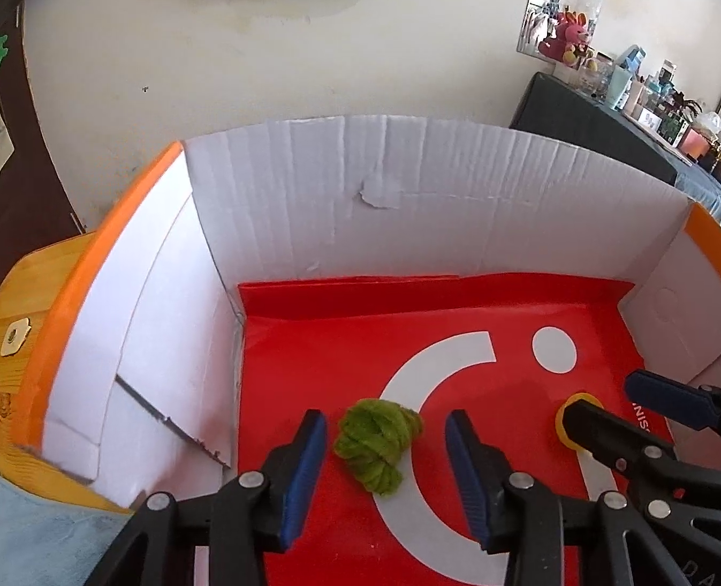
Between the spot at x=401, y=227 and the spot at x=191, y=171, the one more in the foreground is the spot at x=191, y=171.
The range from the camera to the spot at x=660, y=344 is 152 mm.
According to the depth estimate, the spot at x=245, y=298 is 165 mm from the camera.
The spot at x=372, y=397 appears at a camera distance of 152 mm.
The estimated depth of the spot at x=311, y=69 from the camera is 856 mm.
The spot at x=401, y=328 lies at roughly 177 mm from the camera.
